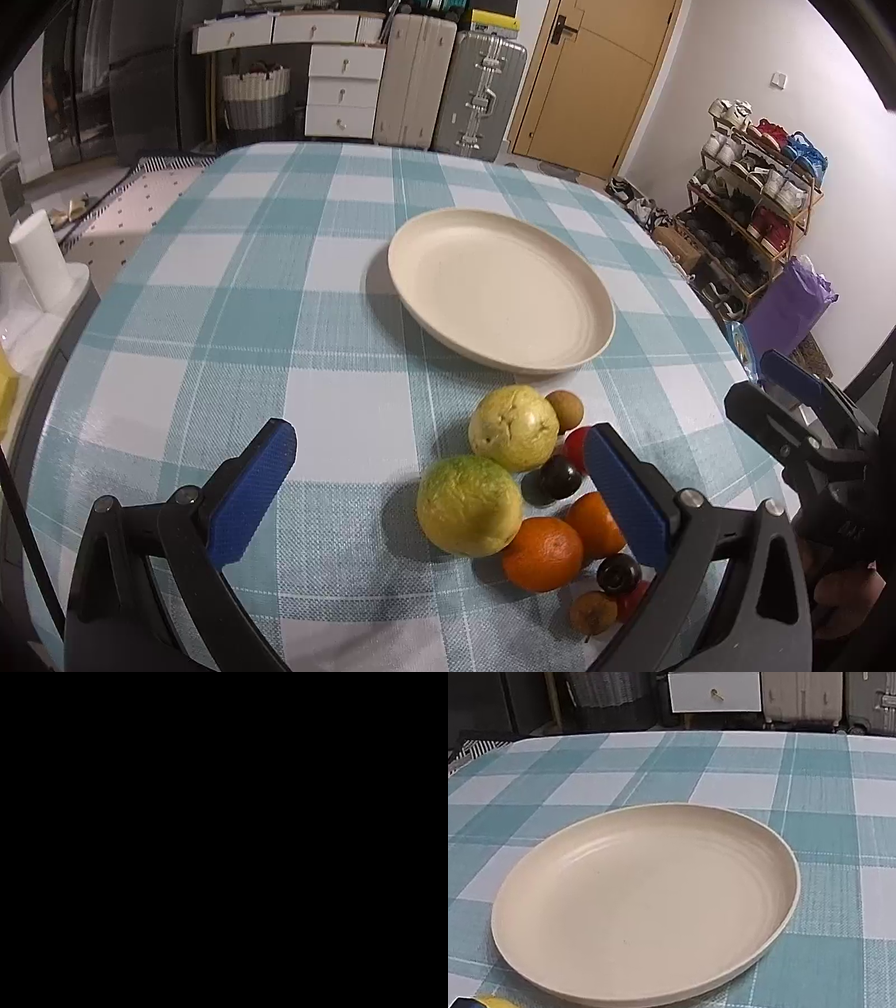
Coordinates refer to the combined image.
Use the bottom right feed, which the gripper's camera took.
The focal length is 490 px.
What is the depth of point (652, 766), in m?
0.512
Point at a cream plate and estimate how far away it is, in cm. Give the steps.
Position in the image: (642, 902)
Edge pixels: (493, 945), (800, 868)
Size in pixels = sqrt((800 - 493)^2 + (945 - 868)^2) = 317 px
Physical size: about 19.1 cm
Distance from the camera = focal length * physical size / size in pixels = 490 * 19.1 / 317 = 29.5 cm
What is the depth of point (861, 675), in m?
1.501
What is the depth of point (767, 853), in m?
0.330
